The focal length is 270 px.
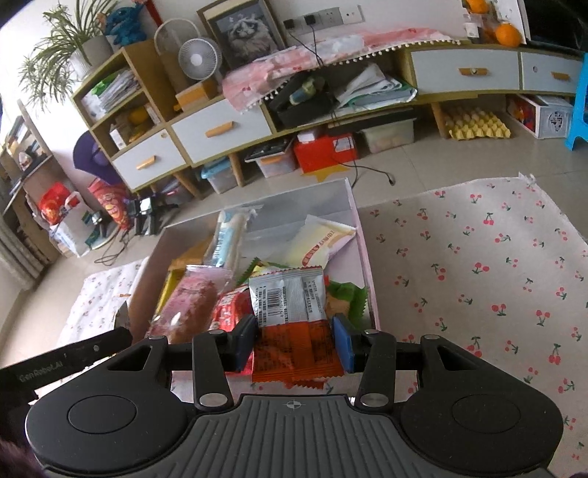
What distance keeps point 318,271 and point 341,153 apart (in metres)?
0.911

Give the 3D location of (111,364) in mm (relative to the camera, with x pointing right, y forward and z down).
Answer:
(-55, 64, 33)

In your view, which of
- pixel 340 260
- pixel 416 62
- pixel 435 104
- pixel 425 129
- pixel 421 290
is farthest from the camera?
pixel 425 129

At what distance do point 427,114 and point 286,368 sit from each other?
3.844 feet

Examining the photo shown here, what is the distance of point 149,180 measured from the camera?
1.092 meters

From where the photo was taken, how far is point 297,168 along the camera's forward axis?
1.086 metres

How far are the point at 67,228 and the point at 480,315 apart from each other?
190.4 centimetres

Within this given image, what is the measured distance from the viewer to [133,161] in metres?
1.015

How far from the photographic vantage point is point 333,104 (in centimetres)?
84.7

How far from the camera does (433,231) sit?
0.254 meters

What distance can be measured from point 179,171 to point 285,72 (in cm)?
63.1

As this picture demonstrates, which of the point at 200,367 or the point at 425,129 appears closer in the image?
the point at 200,367

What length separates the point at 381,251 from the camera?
0.857 ft

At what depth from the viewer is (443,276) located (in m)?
0.217

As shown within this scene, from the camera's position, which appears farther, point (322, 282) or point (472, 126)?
point (472, 126)

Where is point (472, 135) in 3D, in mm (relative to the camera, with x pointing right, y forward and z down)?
(694, 835, -461)

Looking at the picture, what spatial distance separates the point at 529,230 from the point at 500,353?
0.135 metres

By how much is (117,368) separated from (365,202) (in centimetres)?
81.8

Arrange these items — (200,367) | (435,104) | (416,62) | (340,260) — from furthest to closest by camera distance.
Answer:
(435,104), (416,62), (340,260), (200,367)

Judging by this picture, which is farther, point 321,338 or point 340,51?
point 340,51

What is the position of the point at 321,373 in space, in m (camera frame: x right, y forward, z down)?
(0.012, 0.119, 0.055)

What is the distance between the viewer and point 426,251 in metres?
0.241

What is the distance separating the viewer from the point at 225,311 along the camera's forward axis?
190mm
